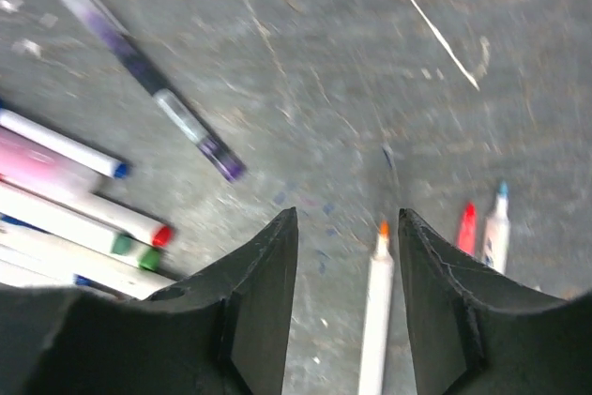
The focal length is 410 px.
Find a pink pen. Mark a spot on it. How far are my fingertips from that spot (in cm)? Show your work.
Where the fingertips would meet: at (348, 217), depth ≈ 15.0 cm
Pink pen: at (35, 169), depth ≈ 20.9 cm
Ahead = object depth - fingertip depth = 20.9 - 15.0 = 5.9 cm
Right of the fingertips ≈ -16.3 cm
Down from the fingertips ≈ -1.8 cm
Distance = √(ahead² + right² + down²) = √(5.9² + (-16.3)² + (-1.8)²) = 17.4 cm
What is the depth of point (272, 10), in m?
0.214
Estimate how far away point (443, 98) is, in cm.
21.8
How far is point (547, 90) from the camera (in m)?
0.217
